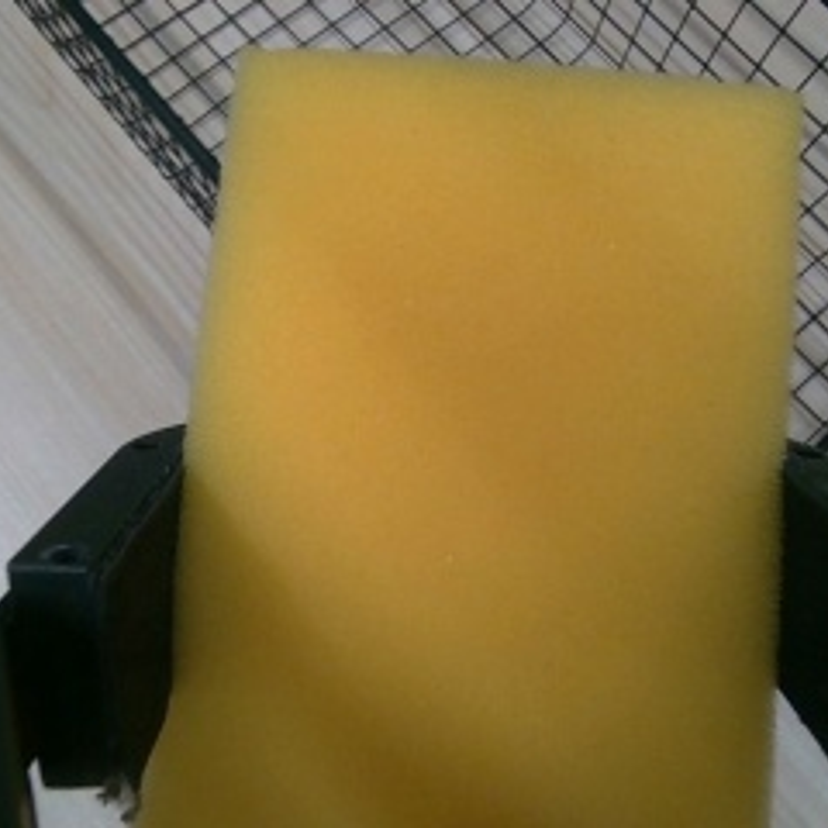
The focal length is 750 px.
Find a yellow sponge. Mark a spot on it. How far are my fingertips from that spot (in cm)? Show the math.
Where the fingertips would meet: pixel (448, 457), depth: about 11.2 cm
Yellow sponge: pixel (488, 422), depth: about 8.2 cm
Ahead = object depth - fingertip depth = 8.2 - 11.2 = -3.0 cm
Right of the fingertips: about 0.2 cm
Down from the fingertips: about -0.6 cm
Total distance = sqrt(ahead^2 + right^2 + down^2) = sqrt((-3.0)^2 + 0.2^2 + (-0.6)^2) = 3.1 cm
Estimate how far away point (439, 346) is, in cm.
8.3
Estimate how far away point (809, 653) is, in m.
0.078
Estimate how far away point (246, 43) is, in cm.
26.1
